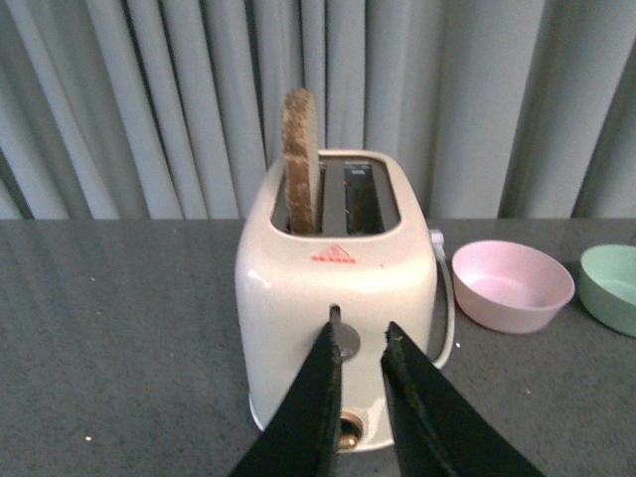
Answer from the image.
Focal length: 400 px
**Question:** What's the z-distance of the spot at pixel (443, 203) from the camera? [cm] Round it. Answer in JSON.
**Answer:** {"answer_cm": 59}

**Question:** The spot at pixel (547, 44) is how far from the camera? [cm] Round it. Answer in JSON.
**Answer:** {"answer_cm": 48}

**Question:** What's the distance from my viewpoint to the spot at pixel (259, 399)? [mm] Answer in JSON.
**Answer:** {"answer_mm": 269}

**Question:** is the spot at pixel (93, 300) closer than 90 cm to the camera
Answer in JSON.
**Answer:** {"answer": true}

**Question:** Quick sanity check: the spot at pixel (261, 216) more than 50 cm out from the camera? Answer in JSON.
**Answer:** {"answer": false}

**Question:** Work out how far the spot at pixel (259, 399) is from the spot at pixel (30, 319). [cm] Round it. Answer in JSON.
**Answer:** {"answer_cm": 30}

